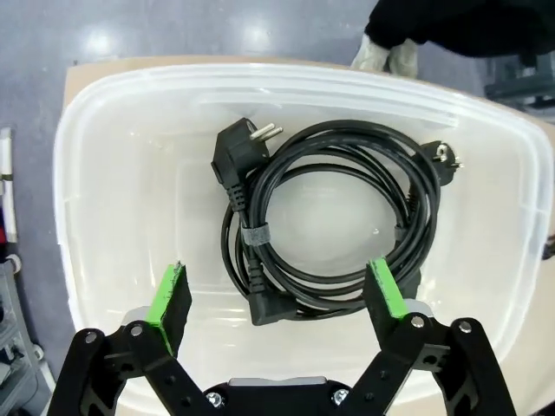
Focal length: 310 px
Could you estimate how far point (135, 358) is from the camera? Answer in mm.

86 mm

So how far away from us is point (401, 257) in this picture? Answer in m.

0.25 m

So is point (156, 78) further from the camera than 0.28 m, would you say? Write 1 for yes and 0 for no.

0

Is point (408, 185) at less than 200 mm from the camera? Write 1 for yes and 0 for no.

0

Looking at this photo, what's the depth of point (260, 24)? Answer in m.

1.02 m

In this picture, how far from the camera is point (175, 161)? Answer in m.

0.24 m

